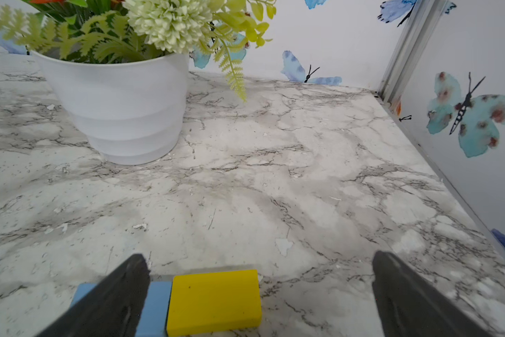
Compared with the jaws, the yellow block @ (215, 300) is off to the left.
Moving straight along its axis, the tool tip reaches the level of the light blue block @ (150, 320) after 0.7 in.
Before approaching the light blue block @ (150, 320), the arm must first move 2.6 in to the left and 2.8 in down.
The approach-axis offset between the TCP and the yellow block @ (215, 300) is 1.2 in.
